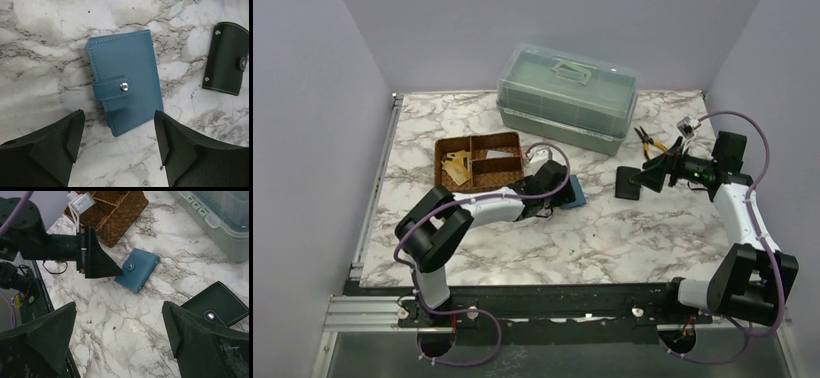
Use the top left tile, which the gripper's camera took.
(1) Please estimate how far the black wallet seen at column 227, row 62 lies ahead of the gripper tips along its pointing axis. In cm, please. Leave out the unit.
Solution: 11.0
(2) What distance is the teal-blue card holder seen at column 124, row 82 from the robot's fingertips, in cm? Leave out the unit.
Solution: 3.6
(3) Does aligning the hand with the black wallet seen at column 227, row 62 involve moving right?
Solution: Yes.
